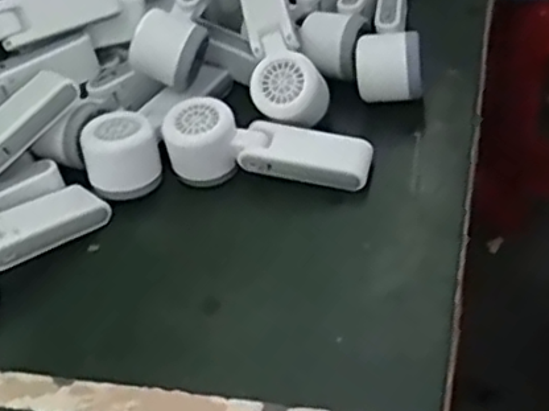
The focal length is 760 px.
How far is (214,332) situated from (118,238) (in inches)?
4.57

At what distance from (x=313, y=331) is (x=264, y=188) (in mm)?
141

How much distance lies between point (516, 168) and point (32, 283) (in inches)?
42.08

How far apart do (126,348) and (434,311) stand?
0.734ft

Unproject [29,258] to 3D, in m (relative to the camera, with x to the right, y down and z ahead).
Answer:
(-0.182, 0.039, 0.589)

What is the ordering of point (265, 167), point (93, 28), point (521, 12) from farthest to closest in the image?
point (521, 12) > point (93, 28) > point (265, 167)

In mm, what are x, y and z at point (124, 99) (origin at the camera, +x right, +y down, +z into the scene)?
(-132, -94, 688)

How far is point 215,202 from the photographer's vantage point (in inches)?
25.06

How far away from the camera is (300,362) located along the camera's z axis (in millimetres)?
543

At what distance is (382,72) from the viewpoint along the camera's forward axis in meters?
0.655

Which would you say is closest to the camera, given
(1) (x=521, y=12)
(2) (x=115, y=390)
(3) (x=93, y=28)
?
(2) (x=115, y=390)

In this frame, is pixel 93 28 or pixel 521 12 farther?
pixel 521 12

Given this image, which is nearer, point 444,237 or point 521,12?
point 444,237

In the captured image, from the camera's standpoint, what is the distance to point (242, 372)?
1.790ft

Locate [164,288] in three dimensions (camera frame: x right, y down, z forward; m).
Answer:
(-0.082, 0.062, 0.581)

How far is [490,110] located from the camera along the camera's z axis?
4.401ft

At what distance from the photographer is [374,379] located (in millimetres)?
527

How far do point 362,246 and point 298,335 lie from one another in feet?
0.264

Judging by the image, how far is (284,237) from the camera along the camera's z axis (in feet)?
1.961

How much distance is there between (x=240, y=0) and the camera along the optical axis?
0.694 meters

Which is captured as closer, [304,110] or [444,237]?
[444,237]

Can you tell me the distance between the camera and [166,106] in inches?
26.90

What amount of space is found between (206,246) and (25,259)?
13.3cm
